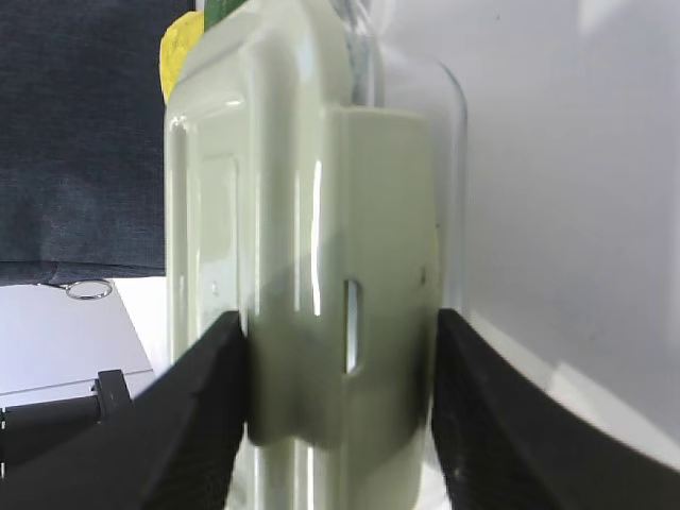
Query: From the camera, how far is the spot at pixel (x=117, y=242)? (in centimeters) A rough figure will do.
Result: approx. 33 cm
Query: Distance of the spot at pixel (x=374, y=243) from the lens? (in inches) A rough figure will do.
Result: approx. 4 in
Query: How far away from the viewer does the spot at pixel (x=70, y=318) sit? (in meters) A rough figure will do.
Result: approx. 1.54 m
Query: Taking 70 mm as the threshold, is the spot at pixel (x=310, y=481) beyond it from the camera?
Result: yes
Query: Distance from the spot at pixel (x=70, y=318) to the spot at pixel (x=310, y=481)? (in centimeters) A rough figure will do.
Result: approx. 165 cm
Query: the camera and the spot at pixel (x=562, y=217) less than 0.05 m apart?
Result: no
